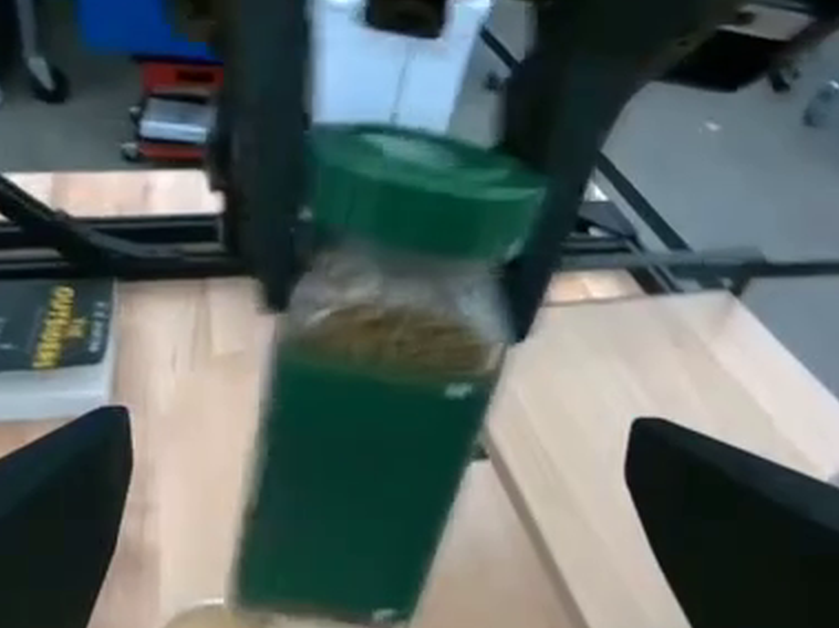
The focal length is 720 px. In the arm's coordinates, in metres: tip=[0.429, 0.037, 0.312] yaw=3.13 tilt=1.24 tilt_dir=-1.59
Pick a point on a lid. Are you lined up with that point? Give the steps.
Lid: at (417, 193)
Going straight down, the gripper lands: below the picture
Offset right in the picture ≈ 0.004 m
Offset up in the picture ≈ 0.027 m
Picture right, in the arm's axes = (cos(yaw), sin(yaw)) = (cos(3.13), sin(3.13)) = (-1.000, 0.012)
Picture up, in the arm's axes = (-sin(yaw), cos(yaw)) = (-0.012, -1.000)
Move = offset right · picture right + offset up · picture up = 0.004 · (-1.000, 0.012) + 0.027 · (-0.012, -1.000) = (-0.004, -0.027) m
Target = tip + move = (0.429, 0.037) + (-0.004, -0.027) = (0.425, 0.010) m
Length of the move = √((-0.004)² + (-0.027)²) = 0.027 m
Lined up (within 0.02 m)? 0.027 ≥ 0.02, so no
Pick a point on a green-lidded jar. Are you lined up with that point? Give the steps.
Green-lidded jar: at (392, 328)
Going straight down, the gripper lands: below the picture
Offset right in the picture ≈ 0.002 m
Offset up in the picture ≈ 0.021 m
Picture right, in the arm's axes = (cos(yaw), sin(yaw)) = (cos(3.13), sin(3.13)) = (-1.000, 0.012)
Picture up, in the arm's axes = (-sin(yaw), cos(yaw)) = (-0.012, -1.000)
Move = offset right · picture right + offset up · picture up = 0.002 · (-1.000, 0.012) + 0.021 · (-0.012, -1.000) = (-0.002, -0.021) m
Target = tip + move = (0.429, 0.037) + (-0.002, -0.021) = (0.427, 0.016) m
Length of the move = √((-0.002)² + (-0.021)²) = 0.021 m
Lined up (within 0.02 m)? 0.021 ≥ 0.02, so no
